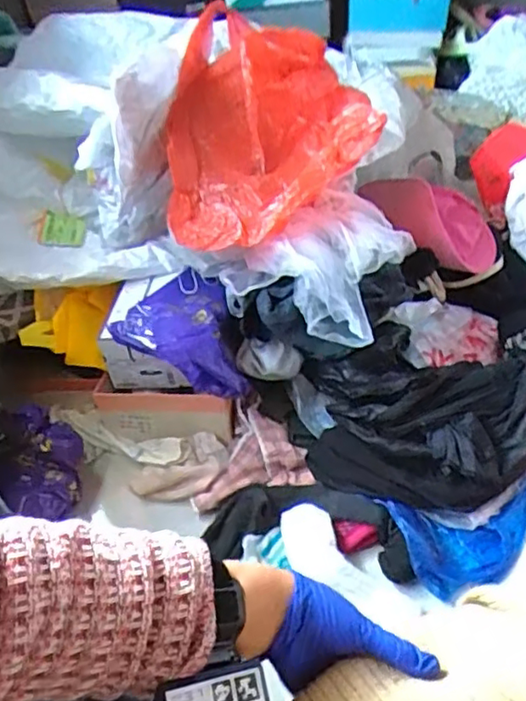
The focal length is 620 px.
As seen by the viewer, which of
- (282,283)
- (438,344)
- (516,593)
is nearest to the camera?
(516,593)

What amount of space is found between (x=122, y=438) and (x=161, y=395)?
130mm

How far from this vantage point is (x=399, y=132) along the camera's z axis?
1.262 meters

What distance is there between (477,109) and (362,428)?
4.407ft

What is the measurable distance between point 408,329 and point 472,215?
14.84 inches

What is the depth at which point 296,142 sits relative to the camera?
1078mm

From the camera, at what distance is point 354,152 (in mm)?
960

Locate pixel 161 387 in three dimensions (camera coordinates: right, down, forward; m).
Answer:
(-0.187, 0.068, 1.143)

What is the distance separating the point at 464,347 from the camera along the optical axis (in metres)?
1.166

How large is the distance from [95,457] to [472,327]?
77.4cm

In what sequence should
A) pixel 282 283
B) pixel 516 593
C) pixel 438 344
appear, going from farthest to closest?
1. pixel 438 344
2. pixel 282 283
3. pixel 516 593

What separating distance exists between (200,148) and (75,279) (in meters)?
0.345

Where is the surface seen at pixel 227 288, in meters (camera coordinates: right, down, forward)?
(-0.062, -0.107, 1.067)

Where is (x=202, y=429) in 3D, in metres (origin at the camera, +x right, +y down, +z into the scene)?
(-0.113, 0.149, 1.157)

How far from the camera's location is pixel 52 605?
0.353 metres

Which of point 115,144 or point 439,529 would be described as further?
point 115,144

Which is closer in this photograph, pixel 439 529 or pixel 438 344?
pixel 439 529

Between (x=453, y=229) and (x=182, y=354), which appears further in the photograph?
(x=453, y=229)

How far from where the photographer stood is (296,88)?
110.0 cm

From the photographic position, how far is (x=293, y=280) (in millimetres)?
994

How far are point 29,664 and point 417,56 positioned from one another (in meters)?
2.053

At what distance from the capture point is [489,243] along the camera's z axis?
1293 mm

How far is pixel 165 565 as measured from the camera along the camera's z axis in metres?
0.402
